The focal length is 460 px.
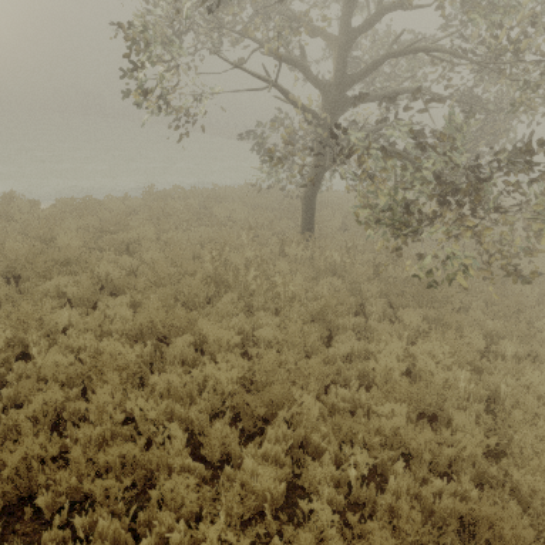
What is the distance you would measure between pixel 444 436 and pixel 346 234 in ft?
27.1

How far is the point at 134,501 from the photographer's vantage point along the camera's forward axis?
4.62m

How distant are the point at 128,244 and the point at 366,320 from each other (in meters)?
6.36

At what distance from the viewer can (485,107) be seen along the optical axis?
11.7 m

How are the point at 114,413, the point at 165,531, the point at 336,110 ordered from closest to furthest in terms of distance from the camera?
1. the point at 165,531
2. the point at 114,413
3. the point at 336,110

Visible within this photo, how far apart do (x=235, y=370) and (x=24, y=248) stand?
6944 mm

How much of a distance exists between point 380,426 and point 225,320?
10.4 feet

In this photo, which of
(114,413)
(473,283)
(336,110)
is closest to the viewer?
(114,413)

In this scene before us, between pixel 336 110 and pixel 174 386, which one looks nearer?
pixel 174 386

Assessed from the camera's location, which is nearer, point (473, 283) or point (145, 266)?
point (145, 266)

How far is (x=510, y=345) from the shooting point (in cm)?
797

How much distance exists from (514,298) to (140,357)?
7117 millimetres

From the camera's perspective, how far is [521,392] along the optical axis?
6.84 metres

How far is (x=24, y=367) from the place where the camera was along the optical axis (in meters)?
6.16

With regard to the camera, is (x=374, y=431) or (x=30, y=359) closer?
(x=374, y=431)

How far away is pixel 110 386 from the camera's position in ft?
17.6

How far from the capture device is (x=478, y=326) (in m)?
8.96

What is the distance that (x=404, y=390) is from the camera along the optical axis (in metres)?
6.11

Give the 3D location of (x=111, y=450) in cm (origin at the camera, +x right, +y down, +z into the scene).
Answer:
(-169, 186, 458)

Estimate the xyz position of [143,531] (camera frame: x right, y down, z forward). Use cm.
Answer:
(-124, 246, 416)

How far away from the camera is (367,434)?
5238 millimetres

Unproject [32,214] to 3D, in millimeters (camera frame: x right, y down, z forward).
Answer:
(-7331, -1759, 13303)
